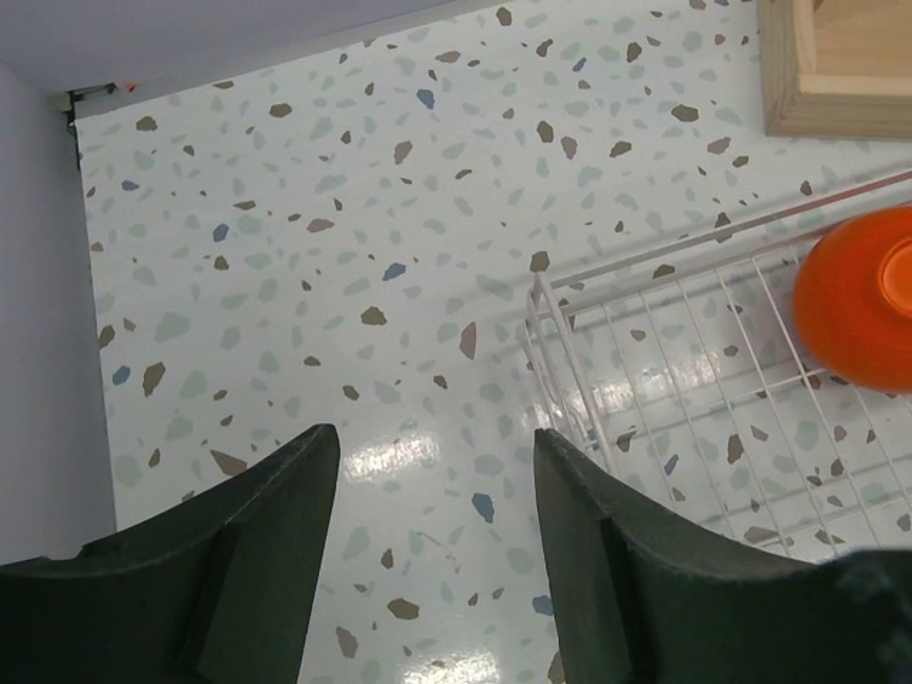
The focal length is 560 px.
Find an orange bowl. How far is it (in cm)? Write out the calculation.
Location: (852, 284)
Edge pixels: (852, 220), (852, 381)
Span in the image = 381 - 220 = 161 px
True span ≈ 9.4 cm
Distance = focal length × true span / span in the image = 560 × 9.4 / 161 = 32.7 cm
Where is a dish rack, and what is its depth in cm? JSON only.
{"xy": [673, 366], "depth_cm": 39.4}
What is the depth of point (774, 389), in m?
0.39
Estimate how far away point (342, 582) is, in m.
0.37
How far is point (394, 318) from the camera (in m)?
0.41
